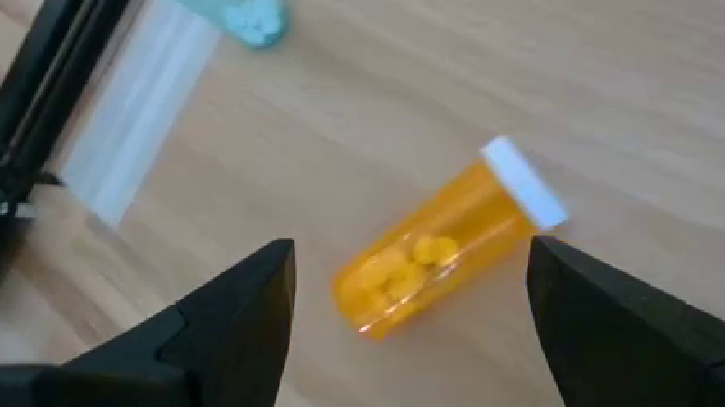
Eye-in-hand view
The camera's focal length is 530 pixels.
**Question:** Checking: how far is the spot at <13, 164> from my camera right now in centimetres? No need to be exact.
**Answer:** 45 cm

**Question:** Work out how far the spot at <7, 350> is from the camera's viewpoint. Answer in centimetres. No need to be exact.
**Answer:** 45 cm

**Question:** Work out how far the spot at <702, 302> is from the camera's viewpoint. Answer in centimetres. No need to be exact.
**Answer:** 13 cm

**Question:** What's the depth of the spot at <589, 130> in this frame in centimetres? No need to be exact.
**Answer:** 14 cm

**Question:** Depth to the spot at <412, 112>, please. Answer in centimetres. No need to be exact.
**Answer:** 16 cm

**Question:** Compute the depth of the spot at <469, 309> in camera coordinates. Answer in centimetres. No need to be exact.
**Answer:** 15 cm

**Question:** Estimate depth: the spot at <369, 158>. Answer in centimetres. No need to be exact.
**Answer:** 17 cm

